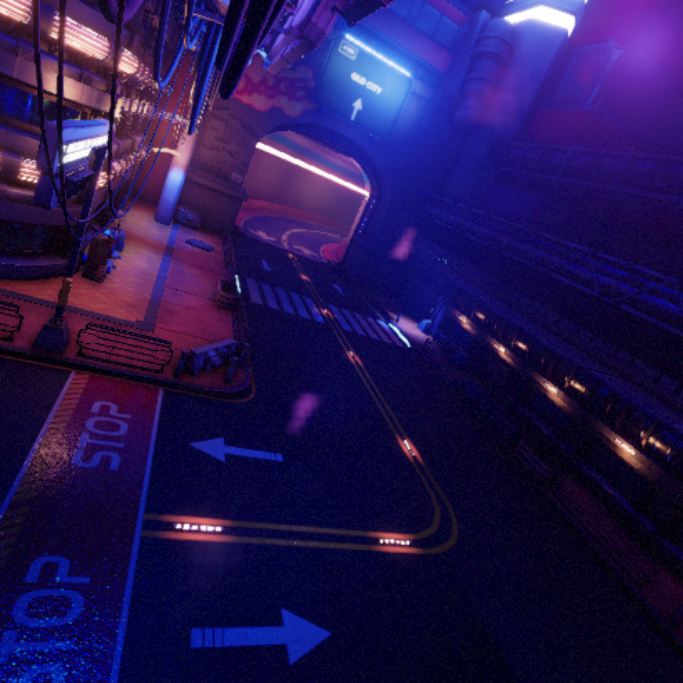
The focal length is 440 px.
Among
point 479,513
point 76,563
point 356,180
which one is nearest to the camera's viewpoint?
point 76,563

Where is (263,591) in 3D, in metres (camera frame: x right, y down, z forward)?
(-1.69, 5.47, 10.19)

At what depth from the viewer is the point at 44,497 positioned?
33.2 feet

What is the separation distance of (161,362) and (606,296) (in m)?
21.9

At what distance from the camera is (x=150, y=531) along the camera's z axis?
10.4m

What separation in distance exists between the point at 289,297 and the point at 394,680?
2377 cm

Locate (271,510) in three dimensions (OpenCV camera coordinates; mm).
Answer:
(-1863, 4556, 12403)

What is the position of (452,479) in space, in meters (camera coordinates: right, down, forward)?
(4.47, 5.42, 17.76)

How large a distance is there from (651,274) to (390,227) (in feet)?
85.1

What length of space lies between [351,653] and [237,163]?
3539 cm

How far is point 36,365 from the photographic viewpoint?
13825mm

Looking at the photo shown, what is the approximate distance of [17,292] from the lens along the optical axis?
54.7 feet

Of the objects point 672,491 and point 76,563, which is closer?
point 76,563

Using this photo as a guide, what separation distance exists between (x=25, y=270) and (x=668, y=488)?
2750 centimetres

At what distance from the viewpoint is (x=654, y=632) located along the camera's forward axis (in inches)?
564

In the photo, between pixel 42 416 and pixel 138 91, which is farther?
pixel 138 91

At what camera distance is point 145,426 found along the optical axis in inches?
526

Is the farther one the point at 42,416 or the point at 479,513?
the point at 479,513

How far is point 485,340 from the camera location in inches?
1210

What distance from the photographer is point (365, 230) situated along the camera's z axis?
4464 cm

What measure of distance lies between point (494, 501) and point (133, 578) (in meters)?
13.2

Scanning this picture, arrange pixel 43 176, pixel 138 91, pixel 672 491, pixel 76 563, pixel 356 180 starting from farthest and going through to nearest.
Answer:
pixel 356 180, pixel 138 91, pixel 672 491, pixel 76 563, pixel 43 176

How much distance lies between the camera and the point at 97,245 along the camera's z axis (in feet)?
63.5
